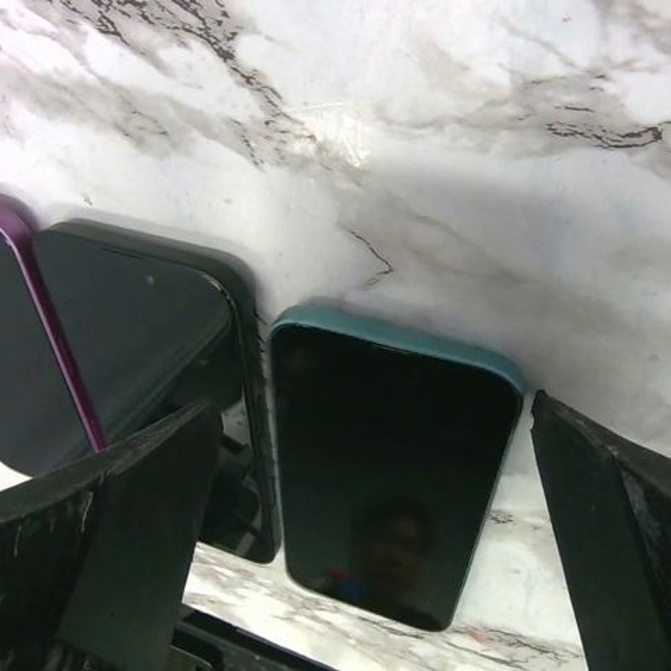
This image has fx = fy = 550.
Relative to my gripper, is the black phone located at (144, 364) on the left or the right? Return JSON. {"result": "left"}
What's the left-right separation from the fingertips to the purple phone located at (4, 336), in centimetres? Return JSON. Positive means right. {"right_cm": -13.3}
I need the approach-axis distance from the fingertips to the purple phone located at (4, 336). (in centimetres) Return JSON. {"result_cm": 4.4}
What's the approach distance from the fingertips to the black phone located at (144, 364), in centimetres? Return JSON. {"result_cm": 2.7}
